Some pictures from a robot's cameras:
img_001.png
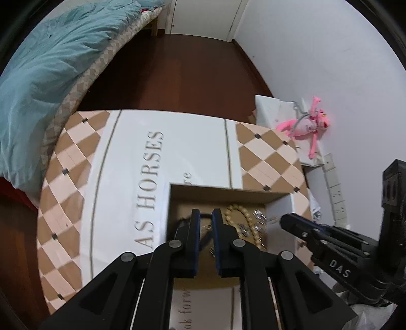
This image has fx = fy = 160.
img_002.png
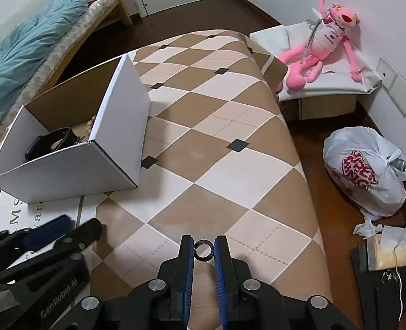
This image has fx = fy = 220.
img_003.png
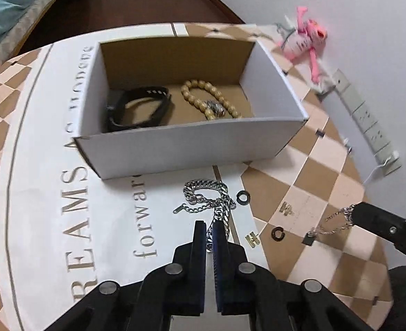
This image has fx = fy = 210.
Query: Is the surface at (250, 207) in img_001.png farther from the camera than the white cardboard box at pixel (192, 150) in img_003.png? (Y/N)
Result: Y
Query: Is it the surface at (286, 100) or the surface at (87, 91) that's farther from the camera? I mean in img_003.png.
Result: surface at (286, 100)
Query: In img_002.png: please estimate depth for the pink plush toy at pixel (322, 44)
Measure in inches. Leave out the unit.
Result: 22
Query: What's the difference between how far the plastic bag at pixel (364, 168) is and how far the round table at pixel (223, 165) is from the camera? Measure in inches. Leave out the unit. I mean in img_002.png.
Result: 9
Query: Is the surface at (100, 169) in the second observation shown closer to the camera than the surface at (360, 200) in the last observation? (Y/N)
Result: Y
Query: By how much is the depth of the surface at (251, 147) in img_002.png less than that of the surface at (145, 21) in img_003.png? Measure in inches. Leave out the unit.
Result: 37
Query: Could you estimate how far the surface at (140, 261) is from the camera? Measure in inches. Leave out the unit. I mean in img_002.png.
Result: 6
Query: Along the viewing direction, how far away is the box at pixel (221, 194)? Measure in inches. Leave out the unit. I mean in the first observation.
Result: 8
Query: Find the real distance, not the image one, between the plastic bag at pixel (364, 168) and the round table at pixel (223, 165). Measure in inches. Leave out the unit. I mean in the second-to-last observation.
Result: 17
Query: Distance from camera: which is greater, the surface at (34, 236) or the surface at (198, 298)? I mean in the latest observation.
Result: surface at (34, 236)
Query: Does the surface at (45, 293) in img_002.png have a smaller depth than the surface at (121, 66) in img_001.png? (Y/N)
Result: Y
